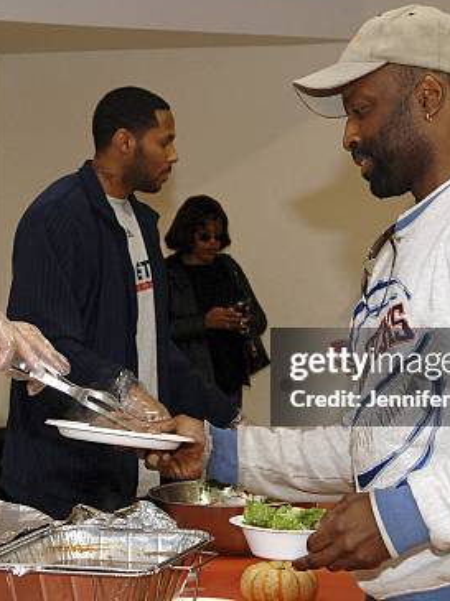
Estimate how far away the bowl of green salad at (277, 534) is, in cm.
258.8
